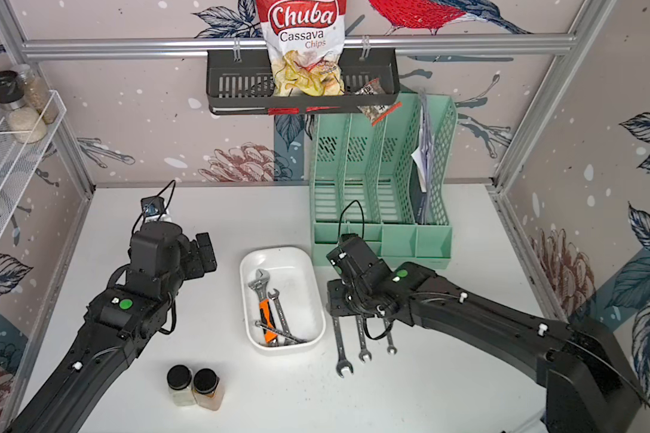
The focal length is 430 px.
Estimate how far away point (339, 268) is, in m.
0.69
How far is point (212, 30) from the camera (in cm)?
96.3
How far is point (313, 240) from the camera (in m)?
1.02
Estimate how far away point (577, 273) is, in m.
0.97
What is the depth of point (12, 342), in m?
0.93
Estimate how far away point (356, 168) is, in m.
1.25
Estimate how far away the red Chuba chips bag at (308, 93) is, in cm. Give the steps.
Real size ≈ 14.4 cm
Opposite edges: (273, 94), (342, 92)
Size in the image = √((342 − 273)² + (94 − 92)²) = 69 px
Distance = focal length × real size / size in the image = 430 × 14.4 / 69 = 89.7 cm
